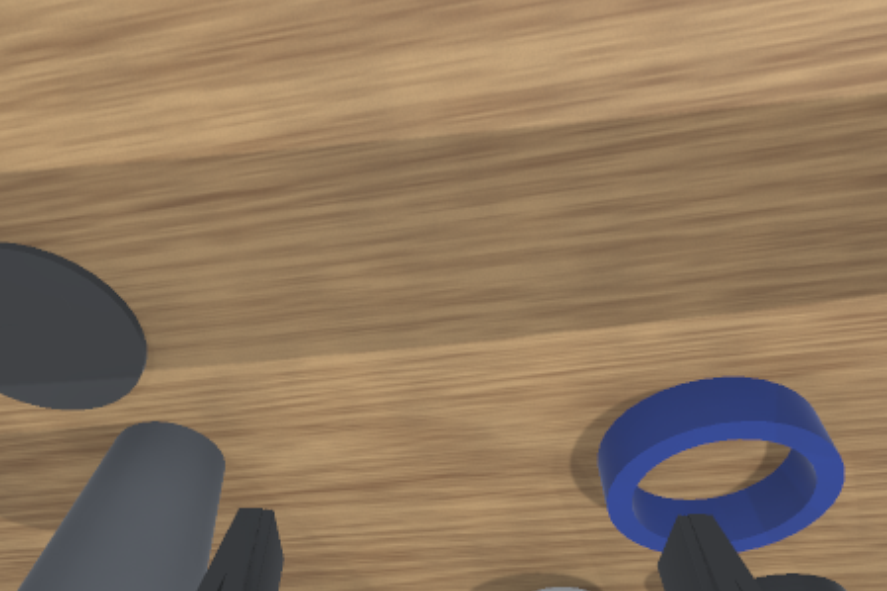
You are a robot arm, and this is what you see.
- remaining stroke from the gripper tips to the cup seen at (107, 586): 54mm
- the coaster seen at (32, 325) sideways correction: Left: 167mm
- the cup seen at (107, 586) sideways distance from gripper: Left: 122mm
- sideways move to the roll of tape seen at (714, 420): Right: 106mm
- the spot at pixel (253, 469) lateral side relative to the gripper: Left
